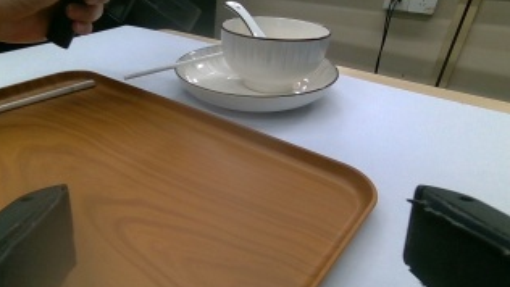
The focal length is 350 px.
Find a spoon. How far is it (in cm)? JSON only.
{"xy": [233, 5], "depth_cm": 40.7}
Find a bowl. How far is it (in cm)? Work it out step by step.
Pixel: (273, 60)
Edges: (225, 54), (323, 54)
Size in pixels = 323 - 225 = 98 px
Real size ~ 9.8 cm
Depth = focal length * real size / size in pixels = 350 * 9.8 / 98 = 35.0 cm
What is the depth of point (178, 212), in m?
0.229
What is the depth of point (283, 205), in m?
0.237
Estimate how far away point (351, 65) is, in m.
1.529
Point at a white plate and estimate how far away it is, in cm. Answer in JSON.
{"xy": [212, 73], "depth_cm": 43.4}
